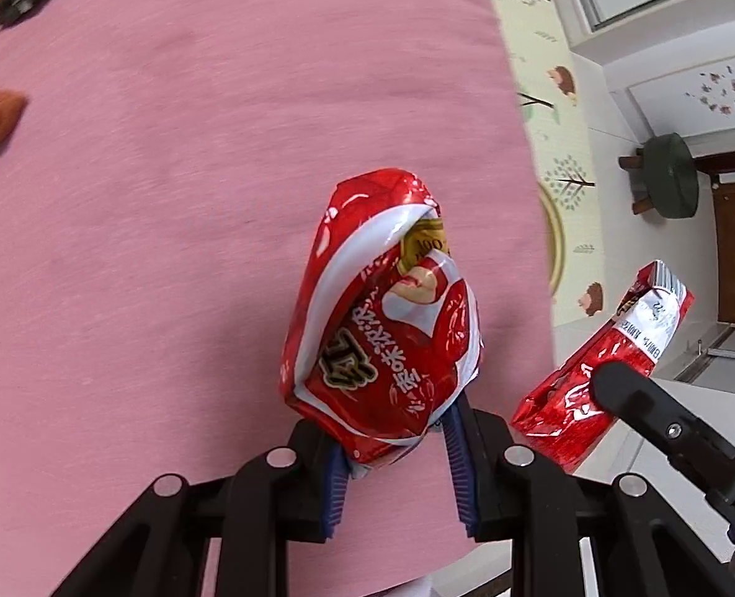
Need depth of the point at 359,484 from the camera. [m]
0.244 m
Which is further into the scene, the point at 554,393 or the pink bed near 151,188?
the pink bed near 151,188
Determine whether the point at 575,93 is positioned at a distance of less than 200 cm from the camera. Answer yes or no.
yes
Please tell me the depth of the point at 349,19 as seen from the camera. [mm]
230 mm
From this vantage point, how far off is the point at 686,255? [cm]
144.8 cm
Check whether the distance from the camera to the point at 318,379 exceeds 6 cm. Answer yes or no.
yes
